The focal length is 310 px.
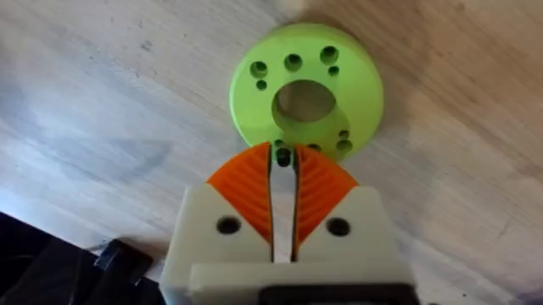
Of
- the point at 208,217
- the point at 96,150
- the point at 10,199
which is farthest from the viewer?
the point at 10,199

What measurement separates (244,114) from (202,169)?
2.90 inches

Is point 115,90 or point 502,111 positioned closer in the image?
point 502,111

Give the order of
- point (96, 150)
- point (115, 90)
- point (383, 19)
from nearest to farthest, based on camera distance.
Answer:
point (383, 19) → point (115, 90) → point (96, 150)

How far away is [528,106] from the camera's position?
18.7 cm

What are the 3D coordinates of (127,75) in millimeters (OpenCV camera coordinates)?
(-97, -48, 204)

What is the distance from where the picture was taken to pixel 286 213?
261 mm

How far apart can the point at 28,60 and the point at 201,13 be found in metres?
0.127

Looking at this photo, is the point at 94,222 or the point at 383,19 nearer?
the point at 383,19

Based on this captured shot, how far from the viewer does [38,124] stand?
23.5 centimetres

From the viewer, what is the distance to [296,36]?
0.554 feet

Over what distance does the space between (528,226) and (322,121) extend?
186 millimetres

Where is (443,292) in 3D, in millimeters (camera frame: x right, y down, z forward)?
(159, 137, 292)

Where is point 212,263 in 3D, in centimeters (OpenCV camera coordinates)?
(-2.3, 4.3, 11.4)

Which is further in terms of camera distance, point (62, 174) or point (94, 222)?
point (94, 222)

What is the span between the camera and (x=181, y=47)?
0.189 meters

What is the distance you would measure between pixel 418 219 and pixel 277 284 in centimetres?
18.2

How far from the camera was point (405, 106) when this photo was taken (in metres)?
0.195

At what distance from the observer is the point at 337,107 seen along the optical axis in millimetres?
196

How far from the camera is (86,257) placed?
1.077ft

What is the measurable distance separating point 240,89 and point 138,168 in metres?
0.120

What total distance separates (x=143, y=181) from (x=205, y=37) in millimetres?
136

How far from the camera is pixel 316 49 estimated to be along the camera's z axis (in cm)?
17.4
